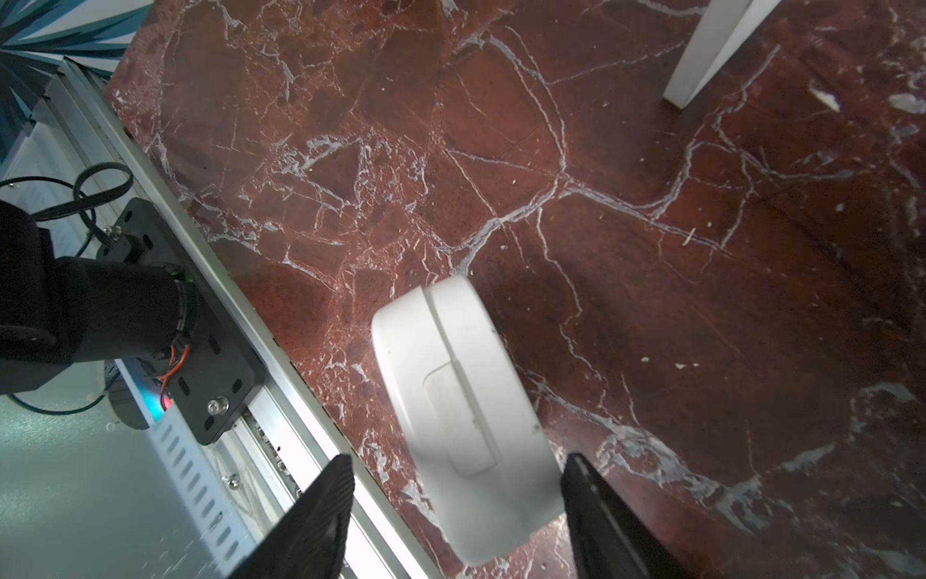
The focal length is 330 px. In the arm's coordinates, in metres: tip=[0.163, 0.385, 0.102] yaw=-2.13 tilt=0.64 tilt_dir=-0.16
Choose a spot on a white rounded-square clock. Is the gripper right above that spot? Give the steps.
White rounded-square clock: at (461, 381)
Spot straight below the gripper: (457, 470)
Gap right in the image ≈ 0.000 m
Gap up in the image ≈ 0.024 m
Image right, in the arm's axes = (cos(yaw), sin(yaw)) = (cos(-2.13), sin(-2.13)) = (-0.531, -0.848)
Image up, in the arm's axes = (-sin(yaw), cos(yaw)) = (0.848, -0.531)
Move = gap right × image right + gap up × image up = 0.000 × (-0.531, -0.848) + 0.024 × (0.848, -0.531) = (0.020, -0.013) m
New position = tip + move = (0.163, 0.385) + (0.020, -0.013) = (0.183, 0.372) m
Distance to move = √(0.020² + (-0.013)²) = 0.024 m
Lined up (within 0.02 m)? 0.024 ≥ 0.02, so no
